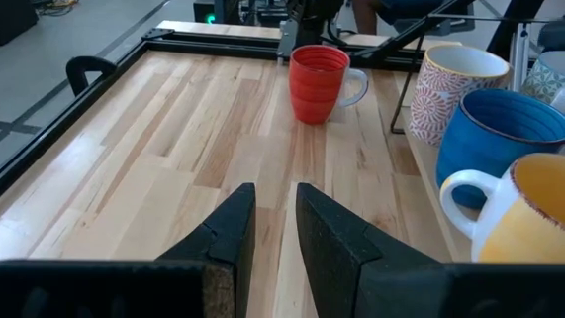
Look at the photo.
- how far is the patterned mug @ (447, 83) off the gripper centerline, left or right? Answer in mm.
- 210 mm right
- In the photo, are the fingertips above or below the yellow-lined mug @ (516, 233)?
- above
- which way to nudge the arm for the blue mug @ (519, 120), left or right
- right
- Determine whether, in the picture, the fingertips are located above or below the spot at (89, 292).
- above
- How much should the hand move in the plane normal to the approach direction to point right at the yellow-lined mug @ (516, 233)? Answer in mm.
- 176 mm right, 81 mm down
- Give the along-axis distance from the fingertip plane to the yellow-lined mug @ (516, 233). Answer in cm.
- 9.2 cm
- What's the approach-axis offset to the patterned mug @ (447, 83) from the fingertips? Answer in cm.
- 26.1 cm
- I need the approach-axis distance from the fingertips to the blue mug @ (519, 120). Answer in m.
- 0.208 m
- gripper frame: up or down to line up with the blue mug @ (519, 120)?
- down
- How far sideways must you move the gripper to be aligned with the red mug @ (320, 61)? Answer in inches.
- 3.8 in right
